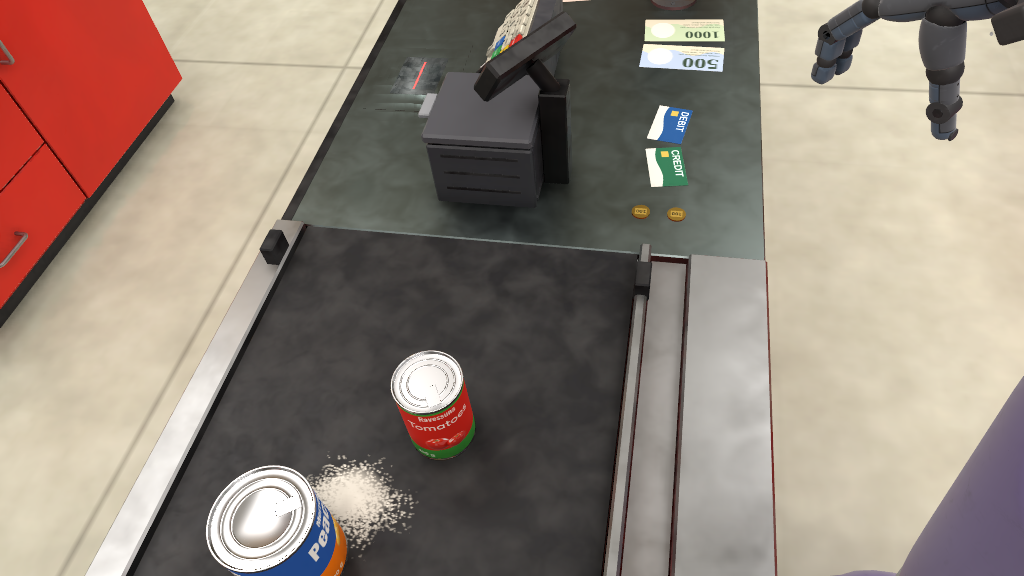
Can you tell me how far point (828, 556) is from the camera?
152.8 cm

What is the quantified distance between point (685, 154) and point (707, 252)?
20.0 centimetres

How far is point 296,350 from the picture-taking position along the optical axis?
93.0 cm

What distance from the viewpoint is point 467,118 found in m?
0.999

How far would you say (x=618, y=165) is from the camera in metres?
1.099

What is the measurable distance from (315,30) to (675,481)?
2777 mm

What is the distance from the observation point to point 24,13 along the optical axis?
2.020 metres

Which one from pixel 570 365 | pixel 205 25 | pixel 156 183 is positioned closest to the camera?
pixel 570 365

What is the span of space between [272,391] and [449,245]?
0.309 metres

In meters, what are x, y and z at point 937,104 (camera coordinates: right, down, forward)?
(0.303, -0.131, 0.515)

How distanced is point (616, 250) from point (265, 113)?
2.093m

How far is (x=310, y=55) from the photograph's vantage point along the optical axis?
291.3 cm

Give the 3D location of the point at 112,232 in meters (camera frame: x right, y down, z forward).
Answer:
(-1.303, -0.181, 2.354)

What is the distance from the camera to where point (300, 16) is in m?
3.112

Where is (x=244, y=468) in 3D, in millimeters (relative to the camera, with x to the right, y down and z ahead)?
(-308, 208, 830)

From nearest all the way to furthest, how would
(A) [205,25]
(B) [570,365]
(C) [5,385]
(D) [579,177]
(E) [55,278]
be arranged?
(B) [570,365] → (D) [579,177] → (C) [5,385] → (E) [55,278] → (A) [205,25]

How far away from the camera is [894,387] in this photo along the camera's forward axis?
176.3cm

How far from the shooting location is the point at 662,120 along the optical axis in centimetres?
115.5

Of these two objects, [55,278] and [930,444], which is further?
[55,278]

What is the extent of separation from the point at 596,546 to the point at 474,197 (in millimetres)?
530

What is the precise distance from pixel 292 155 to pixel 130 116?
54.9 centimetres

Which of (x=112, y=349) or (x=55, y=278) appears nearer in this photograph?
(x=112, y=349)

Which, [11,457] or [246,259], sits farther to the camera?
[246,259]
